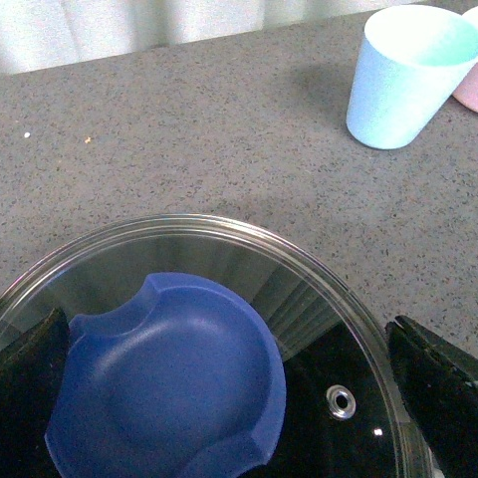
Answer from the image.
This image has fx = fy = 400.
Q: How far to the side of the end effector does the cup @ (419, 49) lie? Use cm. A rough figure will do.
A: right 17cm
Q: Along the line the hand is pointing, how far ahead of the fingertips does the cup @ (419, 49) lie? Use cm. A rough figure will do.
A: 25cm
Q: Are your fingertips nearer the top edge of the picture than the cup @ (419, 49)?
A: no
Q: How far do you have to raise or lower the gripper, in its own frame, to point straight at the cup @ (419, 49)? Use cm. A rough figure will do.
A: up 5cm
